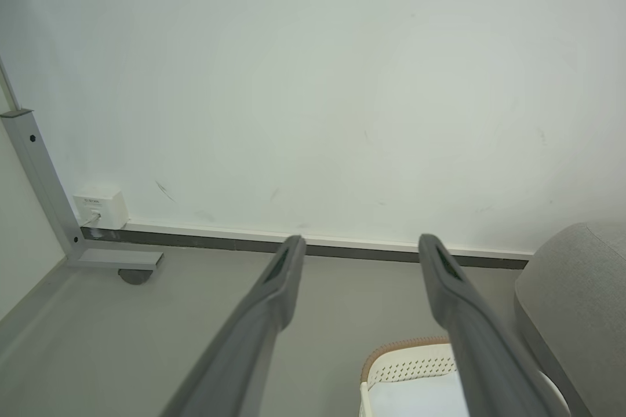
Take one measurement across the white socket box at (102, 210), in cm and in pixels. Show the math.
Physical size ≈ 10.5 cm
Opposite edges: (94, 186), (108, 228)
Size in the image = √((108 - 94)² + (228 - 186)²) = 44 px
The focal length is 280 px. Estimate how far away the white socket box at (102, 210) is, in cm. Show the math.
Distance = focal length × physical size / size in the image = 280 × 10.5 / 44 = 66.8 cm
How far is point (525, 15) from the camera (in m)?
0.552
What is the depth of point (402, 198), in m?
0.768
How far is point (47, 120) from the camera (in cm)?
58.6
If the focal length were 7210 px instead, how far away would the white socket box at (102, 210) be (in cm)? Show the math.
Distance = focal length × physical size / size in the image = 7210 × 10.5 / 44 = 1720.6 cm
